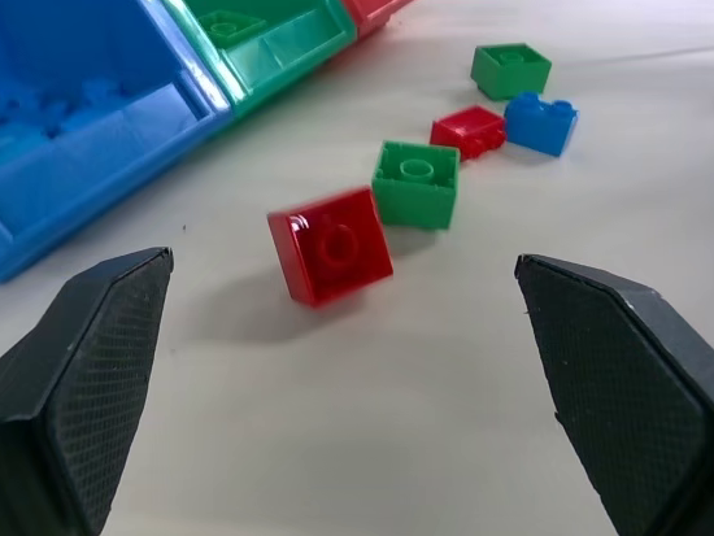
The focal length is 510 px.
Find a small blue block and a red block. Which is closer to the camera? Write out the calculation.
Small blue block: pixel (539, 125), depth ≈ 25.1 cm
Red block: pixel (331, 248), depth ≈ 17.0 cm
Comparison: 17.0 < 25.1
Closer: red block
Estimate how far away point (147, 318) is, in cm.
8.8
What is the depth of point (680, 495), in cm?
6.1
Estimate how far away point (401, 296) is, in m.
0.19
